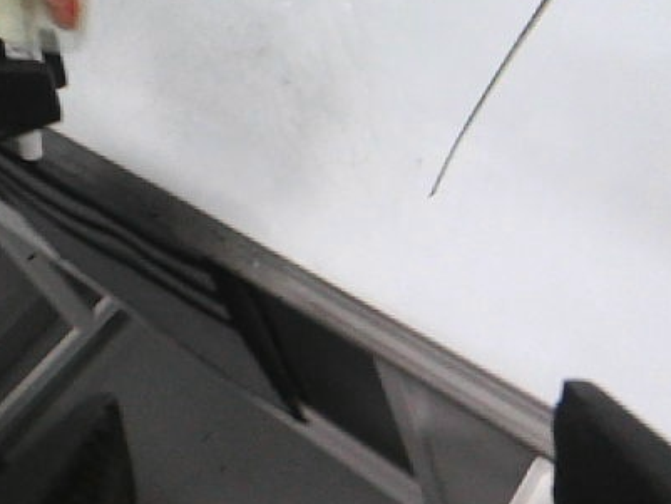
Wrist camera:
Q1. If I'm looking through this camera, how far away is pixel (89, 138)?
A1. It's about 45.9cm away.

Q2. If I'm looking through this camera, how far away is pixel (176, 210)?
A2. It's about 42.2cm away.

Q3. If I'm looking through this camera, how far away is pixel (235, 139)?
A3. It's about 39.0cm away.

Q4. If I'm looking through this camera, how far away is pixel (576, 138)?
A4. It's about 28.7cm away.

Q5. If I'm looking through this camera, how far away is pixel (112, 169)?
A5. It's about 44.9cm away.

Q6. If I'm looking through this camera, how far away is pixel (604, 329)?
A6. It's about 29.5cm away.

